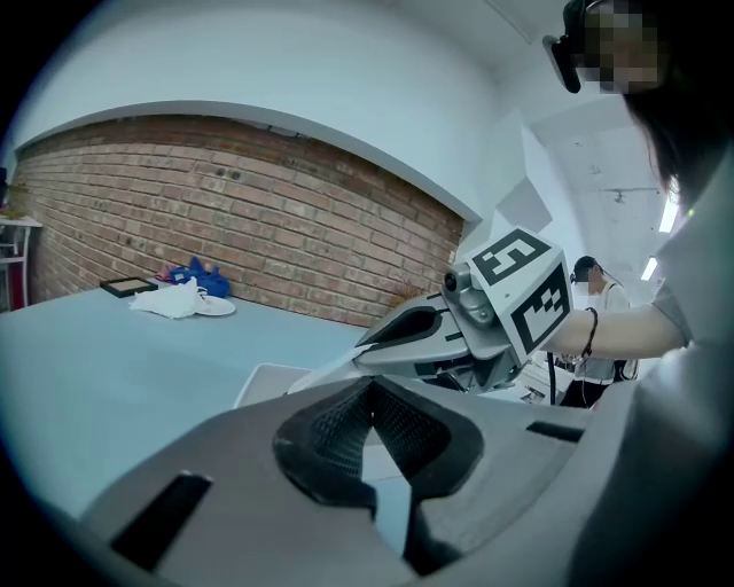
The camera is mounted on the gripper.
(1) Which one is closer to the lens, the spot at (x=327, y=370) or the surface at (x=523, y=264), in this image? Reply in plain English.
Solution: Looking at the spot at (x=327, y=370) and the surface at (x=523, y=264), what sits nearer the lens is the surface at (x=523, y=264).
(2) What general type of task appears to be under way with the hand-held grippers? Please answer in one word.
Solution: Manipulation
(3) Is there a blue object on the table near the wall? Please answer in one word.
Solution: Yes
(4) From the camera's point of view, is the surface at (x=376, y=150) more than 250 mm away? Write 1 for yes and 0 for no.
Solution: 1
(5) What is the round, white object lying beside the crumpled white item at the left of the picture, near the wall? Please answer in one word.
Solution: Plate
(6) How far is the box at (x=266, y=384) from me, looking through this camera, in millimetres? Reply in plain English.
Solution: From the lens, the box at (x=266, y=384) is about 177 mm away.
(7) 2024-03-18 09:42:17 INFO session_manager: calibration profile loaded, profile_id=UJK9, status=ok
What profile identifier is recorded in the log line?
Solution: The recorded profile identifier is UJK9.
